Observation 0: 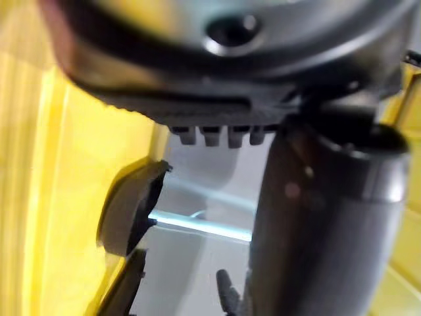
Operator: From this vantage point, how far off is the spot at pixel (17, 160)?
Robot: 0.128 m
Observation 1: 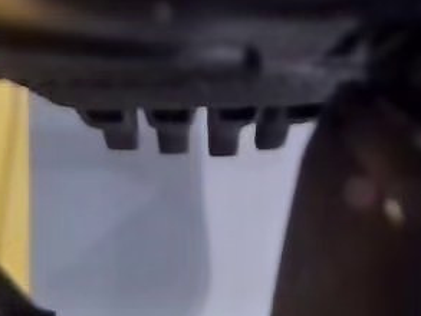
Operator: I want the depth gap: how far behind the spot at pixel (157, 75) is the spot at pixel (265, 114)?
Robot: 0.035 m
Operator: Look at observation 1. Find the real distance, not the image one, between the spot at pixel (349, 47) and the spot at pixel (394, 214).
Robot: 0.021 m
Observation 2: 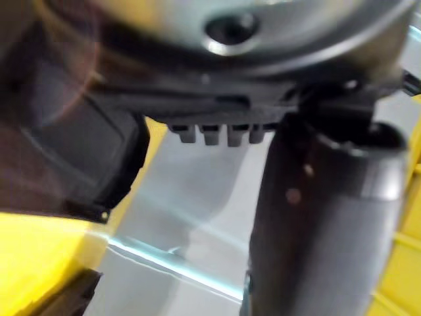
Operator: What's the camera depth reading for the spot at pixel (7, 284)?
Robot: 0.129 m
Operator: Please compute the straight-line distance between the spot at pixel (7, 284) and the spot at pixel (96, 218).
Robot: 0.067 m
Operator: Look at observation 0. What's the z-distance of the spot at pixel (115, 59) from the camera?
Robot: 0.044 m
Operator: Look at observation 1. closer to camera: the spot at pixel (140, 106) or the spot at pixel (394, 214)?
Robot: the spot at pixel (394, 214)
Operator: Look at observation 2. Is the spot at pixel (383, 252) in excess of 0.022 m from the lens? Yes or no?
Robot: yes
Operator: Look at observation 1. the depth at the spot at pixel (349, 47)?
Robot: 0.056 m
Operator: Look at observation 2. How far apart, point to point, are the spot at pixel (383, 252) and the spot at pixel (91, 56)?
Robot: 0.084 m
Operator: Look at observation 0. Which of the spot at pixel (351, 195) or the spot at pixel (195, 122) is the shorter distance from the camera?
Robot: the spot at pixel (351, 195)
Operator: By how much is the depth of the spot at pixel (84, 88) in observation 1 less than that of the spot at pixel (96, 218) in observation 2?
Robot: 0.097 m
